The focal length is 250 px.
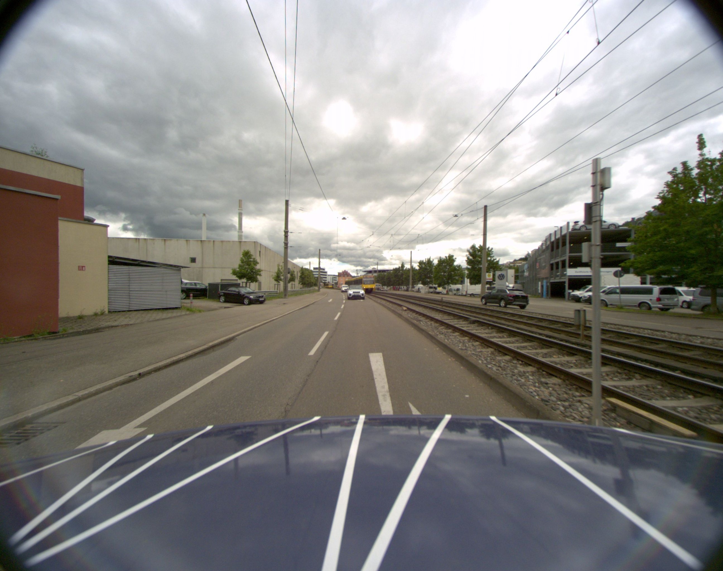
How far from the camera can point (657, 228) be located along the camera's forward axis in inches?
588

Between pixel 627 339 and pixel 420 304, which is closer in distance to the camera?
pixel 627 339

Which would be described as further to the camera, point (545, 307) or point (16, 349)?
point (545, 307)

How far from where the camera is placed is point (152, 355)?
6.20m

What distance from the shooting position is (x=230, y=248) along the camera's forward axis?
3378cm

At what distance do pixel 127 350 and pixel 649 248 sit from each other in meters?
26.9

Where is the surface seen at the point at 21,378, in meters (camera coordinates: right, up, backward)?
(-6.03, -1.59, -4.48)

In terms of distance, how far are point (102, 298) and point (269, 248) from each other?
3093 centimetres

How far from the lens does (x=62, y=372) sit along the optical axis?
4857 mm

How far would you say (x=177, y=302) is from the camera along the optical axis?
13.3m

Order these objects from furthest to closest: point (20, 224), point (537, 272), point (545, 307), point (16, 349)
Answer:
point (537, 272) > point (545, 307) > point (20, 224) > point (16, 349)

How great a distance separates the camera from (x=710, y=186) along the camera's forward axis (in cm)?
1389

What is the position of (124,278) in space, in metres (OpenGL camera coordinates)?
(-10.79, 0.44, -11.48)

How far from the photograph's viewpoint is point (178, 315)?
12.5 metres

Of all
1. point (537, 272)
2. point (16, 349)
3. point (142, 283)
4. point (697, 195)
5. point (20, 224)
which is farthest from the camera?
point (537, 272)

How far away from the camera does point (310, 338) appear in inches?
327

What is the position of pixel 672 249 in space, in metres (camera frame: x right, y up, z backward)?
(18.95, 2.34, -15.52)

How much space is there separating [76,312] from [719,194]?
3018 centimetres

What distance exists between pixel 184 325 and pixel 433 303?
17.0 meters

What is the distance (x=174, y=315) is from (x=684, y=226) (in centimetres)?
2813

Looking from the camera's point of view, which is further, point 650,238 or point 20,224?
point 650,238

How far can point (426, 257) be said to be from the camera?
6133cm

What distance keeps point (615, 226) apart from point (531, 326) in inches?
1236
